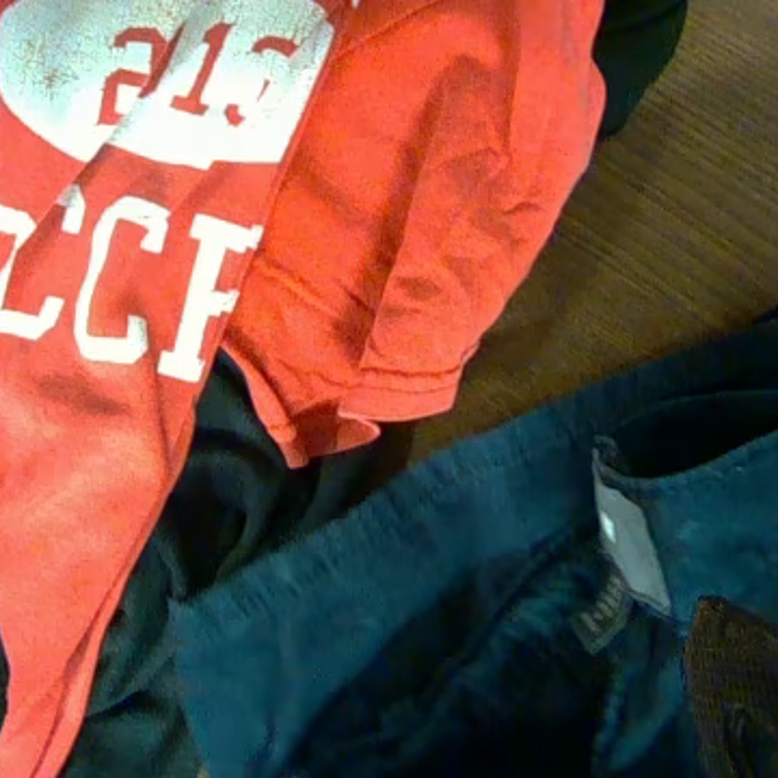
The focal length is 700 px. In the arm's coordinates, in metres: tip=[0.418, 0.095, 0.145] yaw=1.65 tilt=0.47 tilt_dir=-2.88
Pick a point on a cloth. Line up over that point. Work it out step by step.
Cloth: at (383, 658)
Where the gripper would land: (382, 498)
Error right in the picture ≈ 0.001 m
Error up in the picture ≈ -0.055 m
Picture right, in the arm's axes = (cos(yaw), sin(yaw)) = (cos(1.65), sin(1.65)) = (-0.079, 0.997)
Picture up, in the arm's axes = (-sin(yaw), cos(yaw)) = (-0.997, -0.079)
Move = error right × picture right + error up × picture up = 0.001 × (-0.079, 0.997) + (-0.055) × (-0.997, -0.079) = (0.055, 0.005) m
New position = tip + move = (0.418, 0.095) + (0.055, 0.005) = (0.473, 0.100) m
Length of the move = √(0.055² + 0.005²) = 0.055 m
Lined up to begin with (within 0.02 m)? 0.055 ≥ 0.02, so no
